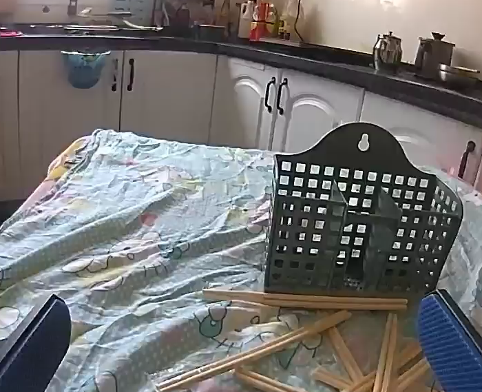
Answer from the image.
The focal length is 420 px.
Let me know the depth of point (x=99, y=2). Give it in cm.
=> Approximately 189.1 cm.
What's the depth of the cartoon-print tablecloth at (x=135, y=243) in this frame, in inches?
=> Approximately 18.1 in.
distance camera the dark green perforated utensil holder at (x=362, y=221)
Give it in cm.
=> Approximately 36.2 cm.
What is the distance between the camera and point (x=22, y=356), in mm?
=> Approximately 76 mm.
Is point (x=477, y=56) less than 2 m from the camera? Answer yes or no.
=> Yes.
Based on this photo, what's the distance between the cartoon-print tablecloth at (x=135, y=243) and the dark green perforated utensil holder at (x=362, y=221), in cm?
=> Approximately 24.5 cm.
